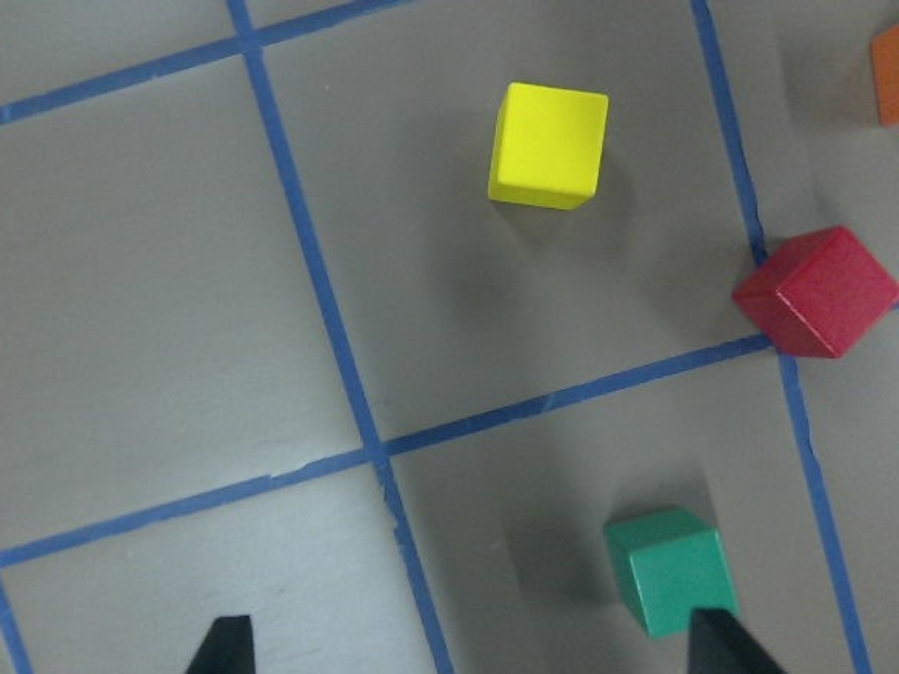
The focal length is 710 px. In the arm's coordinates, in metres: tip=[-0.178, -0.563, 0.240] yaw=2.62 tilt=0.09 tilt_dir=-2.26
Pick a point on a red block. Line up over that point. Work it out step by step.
Red block: pixel (815, 299)
Going straight down, the gripper lands at: (430, 459)
Error right in the picture ≈ 0.193 m
Error up in the picture ≈ 0.084 m
Picture right, in the arm's axes = (cos(yaw), sin(yaw)) = (cos(2.62), sin(2.62)) = (-0.867, 0.498)
Picture up, in the arm's axes = (-sin(yaw), cos(yaw)) = (-0.498, -0.867)
Move = error right × picture right + error up × picture up = 0.193 × (-0.867, 0.498) + 0.084 × (-0.498, -0.867) = (-0.209, 0.023) m
Goal = tip + move = (-0.178, -0.563) + (-0.209, 0.023) = (-0.387, -0.540) m
Length of the move = √((-0.209)² + 0.023²) = 0.210 m
Lined up before moving (within 0.02 m)? 0.210 ≥ 0.02, so no
